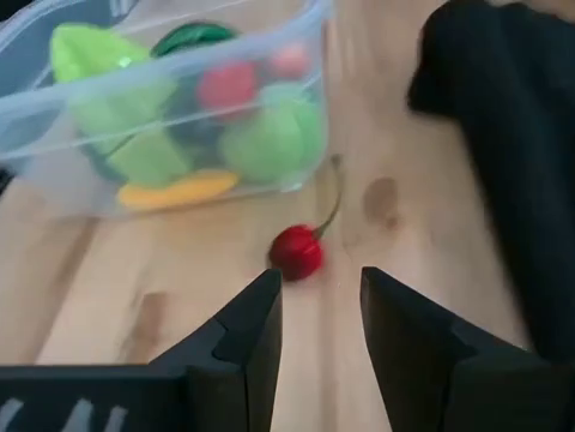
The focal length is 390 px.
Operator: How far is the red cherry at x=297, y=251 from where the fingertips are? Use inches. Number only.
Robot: 1.9
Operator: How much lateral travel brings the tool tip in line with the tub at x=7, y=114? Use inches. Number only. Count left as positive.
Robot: 4.5
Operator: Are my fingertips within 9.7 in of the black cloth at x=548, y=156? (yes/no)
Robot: Yes.
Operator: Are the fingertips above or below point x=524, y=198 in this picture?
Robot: Below.
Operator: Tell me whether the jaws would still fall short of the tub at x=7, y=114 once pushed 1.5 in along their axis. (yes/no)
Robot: Yes.
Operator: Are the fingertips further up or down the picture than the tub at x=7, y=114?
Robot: Down.
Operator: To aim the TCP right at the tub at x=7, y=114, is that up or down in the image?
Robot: up
